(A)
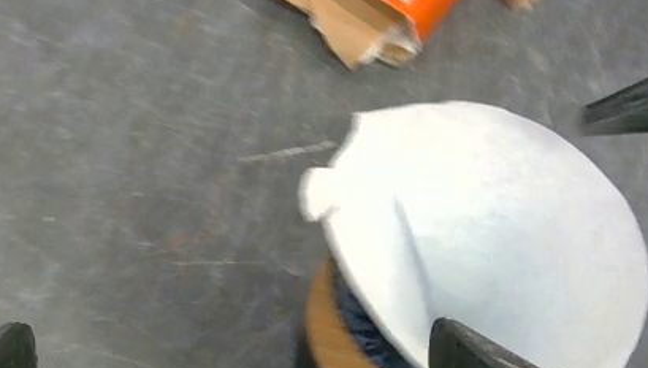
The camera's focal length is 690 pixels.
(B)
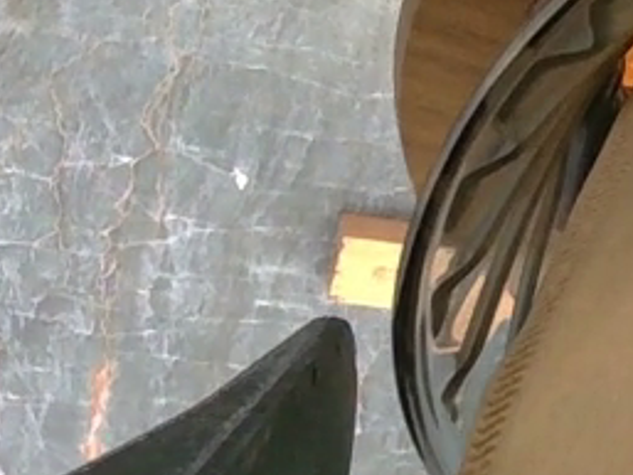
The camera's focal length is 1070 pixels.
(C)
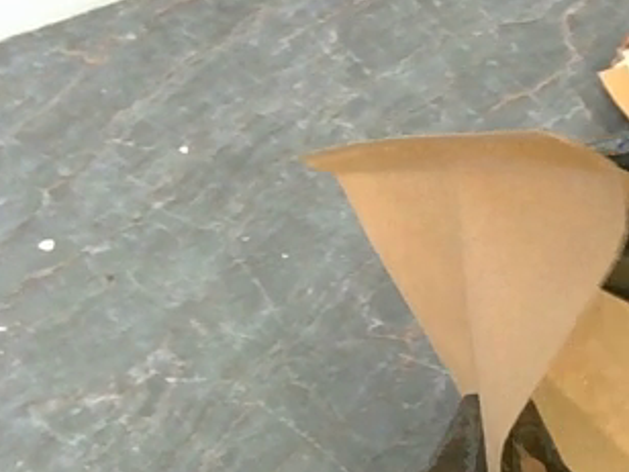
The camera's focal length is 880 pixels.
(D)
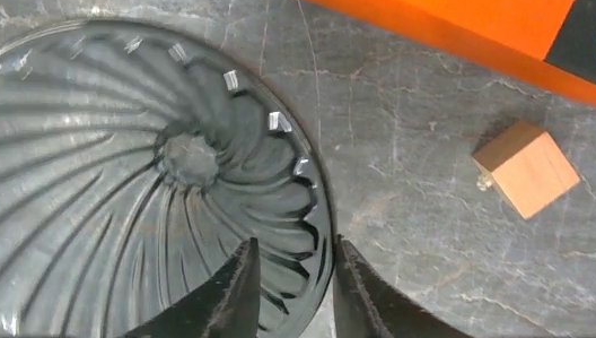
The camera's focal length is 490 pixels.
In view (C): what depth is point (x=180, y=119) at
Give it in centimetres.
59.4 centimetres
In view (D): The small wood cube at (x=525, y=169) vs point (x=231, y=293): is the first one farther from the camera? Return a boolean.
true
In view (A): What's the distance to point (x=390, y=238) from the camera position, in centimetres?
23.0 centimetres
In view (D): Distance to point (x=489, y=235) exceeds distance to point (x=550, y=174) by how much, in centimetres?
3.4 centimetres
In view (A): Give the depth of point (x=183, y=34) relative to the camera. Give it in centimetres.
52.9 centimetres
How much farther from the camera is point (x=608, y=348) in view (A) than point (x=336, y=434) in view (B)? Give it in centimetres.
7.9 centimetres
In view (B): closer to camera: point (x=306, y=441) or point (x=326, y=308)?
point (x=306, y=441)
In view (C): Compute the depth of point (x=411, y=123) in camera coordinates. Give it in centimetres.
58.5 centimetres
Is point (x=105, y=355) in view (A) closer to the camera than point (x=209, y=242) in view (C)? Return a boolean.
true
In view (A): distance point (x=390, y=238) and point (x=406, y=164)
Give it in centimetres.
2.7 centimetres
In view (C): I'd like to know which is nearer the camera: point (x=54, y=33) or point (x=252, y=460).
point (x=252, y=460)
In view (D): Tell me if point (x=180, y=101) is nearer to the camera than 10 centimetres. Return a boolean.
false
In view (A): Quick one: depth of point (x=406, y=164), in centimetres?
23.9 centimetres
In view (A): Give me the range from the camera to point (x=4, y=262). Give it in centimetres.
43.3 centimetres
